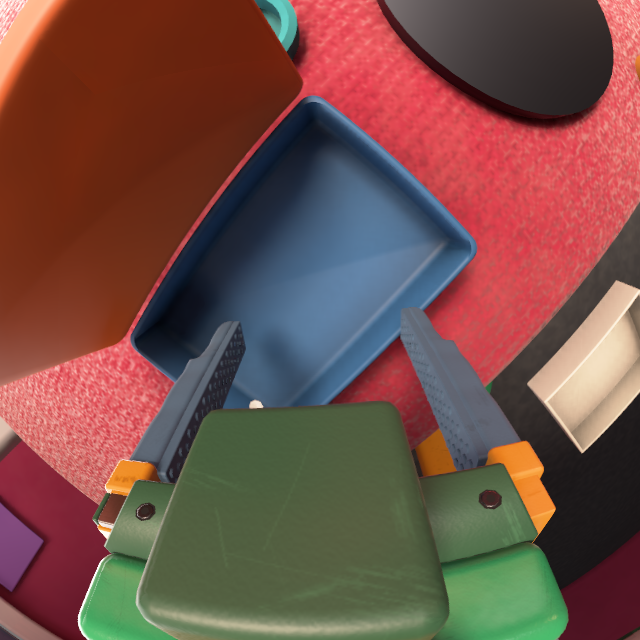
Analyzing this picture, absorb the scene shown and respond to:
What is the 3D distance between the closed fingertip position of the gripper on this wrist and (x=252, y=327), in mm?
66

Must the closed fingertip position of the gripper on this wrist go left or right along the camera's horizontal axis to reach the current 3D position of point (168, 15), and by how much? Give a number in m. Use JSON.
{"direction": "left", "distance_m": 0.040}

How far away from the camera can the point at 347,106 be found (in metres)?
0.171

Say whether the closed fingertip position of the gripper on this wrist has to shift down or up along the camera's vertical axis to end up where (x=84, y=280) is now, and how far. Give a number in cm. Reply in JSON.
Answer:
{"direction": "up", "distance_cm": 2.1}

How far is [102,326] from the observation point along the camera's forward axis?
147 mm

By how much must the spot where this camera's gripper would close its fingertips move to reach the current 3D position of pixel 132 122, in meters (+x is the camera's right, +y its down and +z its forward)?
(-0.057, -0.064, -0.092)

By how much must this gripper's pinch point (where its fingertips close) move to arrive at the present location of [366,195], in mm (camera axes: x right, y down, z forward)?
(27, -78, 18)

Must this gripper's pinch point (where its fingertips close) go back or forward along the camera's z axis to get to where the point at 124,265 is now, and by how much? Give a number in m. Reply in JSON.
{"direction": "back", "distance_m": 0.039}

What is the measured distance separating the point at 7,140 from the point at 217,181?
0.103 meters

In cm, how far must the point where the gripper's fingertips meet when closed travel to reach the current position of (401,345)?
7.8

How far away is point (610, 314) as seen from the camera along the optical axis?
0.188 metres

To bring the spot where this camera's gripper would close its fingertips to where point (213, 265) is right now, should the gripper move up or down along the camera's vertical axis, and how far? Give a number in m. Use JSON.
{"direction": "up", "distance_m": 0.039}

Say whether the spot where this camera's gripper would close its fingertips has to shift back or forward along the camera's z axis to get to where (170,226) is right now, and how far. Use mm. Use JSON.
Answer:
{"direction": "back", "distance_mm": 30}

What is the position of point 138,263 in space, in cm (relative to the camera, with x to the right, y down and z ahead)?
(-8.5, -2.6, 13.8)

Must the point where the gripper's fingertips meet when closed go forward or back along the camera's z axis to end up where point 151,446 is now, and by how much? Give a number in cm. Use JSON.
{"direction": "back", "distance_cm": 8.4}

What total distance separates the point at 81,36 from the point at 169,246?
115 millimetres

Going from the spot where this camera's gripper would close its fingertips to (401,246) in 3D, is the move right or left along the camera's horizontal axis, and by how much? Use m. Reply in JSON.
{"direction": "right", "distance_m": 0.049}

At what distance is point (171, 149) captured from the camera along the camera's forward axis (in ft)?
0.331

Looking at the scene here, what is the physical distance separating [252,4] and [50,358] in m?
0.166

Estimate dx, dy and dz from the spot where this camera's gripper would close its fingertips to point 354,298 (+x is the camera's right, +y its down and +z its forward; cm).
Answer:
(2.1, -1.8, 3.9)
